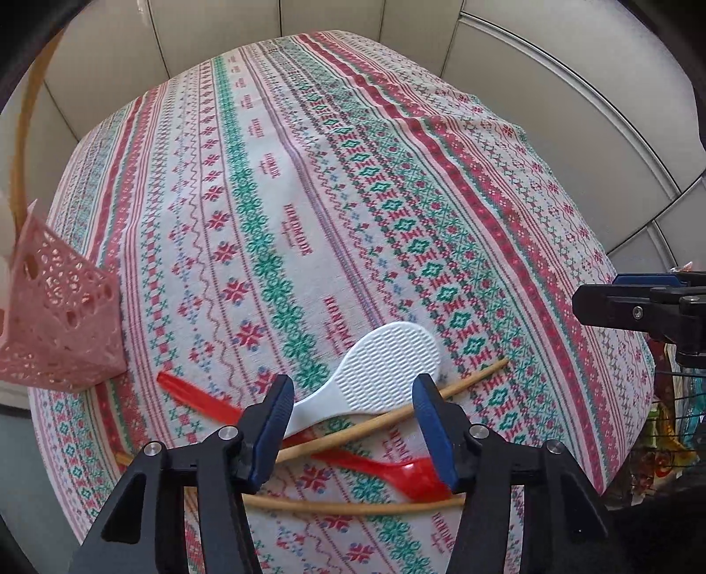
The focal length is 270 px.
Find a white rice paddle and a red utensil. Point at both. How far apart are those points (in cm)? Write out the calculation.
White rice paddle: at (373, 379), depth ≈ 14.3 cm
Red utensil: at (415, 479), depth ≈ 12.4 cm
Difference in the image plane ≈ 5.8 cm
Depth difference = 14.3 - 12.4 = 1.9 cm
Distance = √(difference in the image plane² + depth difference²) = √(5.8² + 1.9²) = 6.1 cm
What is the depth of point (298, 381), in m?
0.140
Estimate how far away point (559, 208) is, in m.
0.203
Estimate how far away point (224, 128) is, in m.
0.210
